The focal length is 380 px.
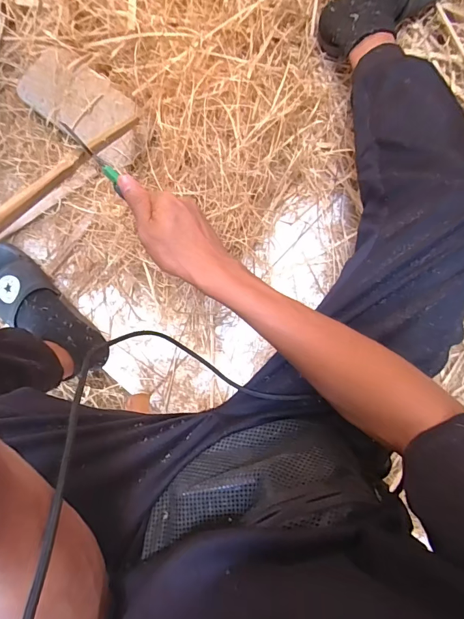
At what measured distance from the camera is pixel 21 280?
2.009ft

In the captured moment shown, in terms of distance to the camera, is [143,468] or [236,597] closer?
[236,597]

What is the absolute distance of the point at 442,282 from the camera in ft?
1.303

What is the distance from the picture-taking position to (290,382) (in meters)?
0.413

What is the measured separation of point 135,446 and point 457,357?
68.0 cm

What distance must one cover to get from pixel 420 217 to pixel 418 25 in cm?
51.1

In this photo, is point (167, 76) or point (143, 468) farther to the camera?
point (167, 76)

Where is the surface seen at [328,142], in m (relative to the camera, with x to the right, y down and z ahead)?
(0.180, -0.313, 0.716)

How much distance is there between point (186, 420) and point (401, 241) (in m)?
0.311

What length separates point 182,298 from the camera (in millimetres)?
703

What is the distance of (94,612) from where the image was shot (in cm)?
27.0

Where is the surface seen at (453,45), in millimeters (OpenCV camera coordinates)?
(413, -494, 715)

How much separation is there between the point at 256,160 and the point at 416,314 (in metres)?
0.366

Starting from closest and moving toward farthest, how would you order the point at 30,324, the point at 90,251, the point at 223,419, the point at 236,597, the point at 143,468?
the point at 236,597, the point at 143,468, the point at 223,419, the point at 30,324, the point at 90,251

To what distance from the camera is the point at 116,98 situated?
643 millimetres

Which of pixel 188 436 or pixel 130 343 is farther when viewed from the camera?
pixel 130 343

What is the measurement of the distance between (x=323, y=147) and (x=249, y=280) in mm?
477

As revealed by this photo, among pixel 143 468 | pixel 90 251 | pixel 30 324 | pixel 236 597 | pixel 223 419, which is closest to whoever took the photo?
pixel 236 597

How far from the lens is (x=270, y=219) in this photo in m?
0.727

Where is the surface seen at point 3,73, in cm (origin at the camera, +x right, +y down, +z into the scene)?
(-39.5, -40.8, 66.1)

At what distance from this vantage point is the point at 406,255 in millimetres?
418

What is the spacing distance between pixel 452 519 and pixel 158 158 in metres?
0.602

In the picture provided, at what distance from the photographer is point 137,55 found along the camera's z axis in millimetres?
607
